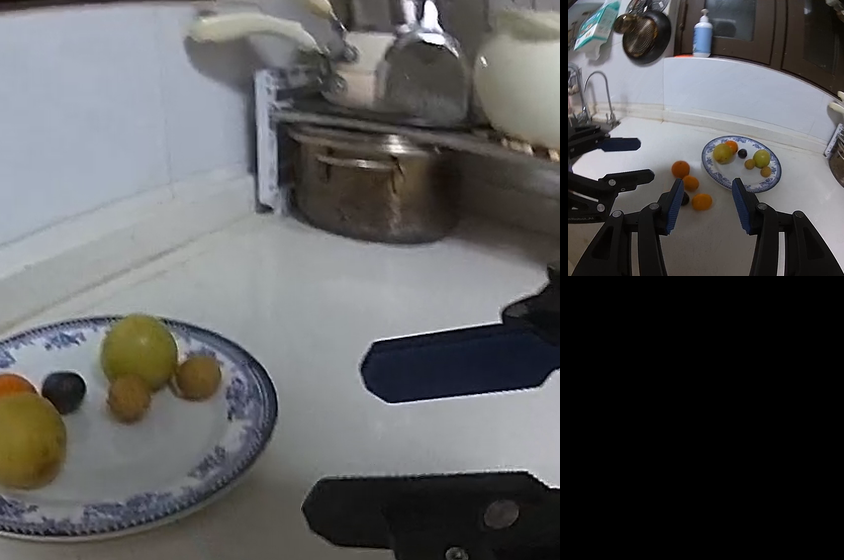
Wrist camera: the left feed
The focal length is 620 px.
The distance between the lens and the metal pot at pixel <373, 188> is 62 centimeters.
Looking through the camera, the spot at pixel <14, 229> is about 46 centimeters away.
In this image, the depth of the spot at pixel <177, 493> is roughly 28 centimeters.
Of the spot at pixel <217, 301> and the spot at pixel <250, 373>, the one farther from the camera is the spot at pixel <217, 301>.
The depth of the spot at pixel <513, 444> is 35 centimeters.
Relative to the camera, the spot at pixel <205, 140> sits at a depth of 64 centimeters.
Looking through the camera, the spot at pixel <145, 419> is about 35 centimeters away.
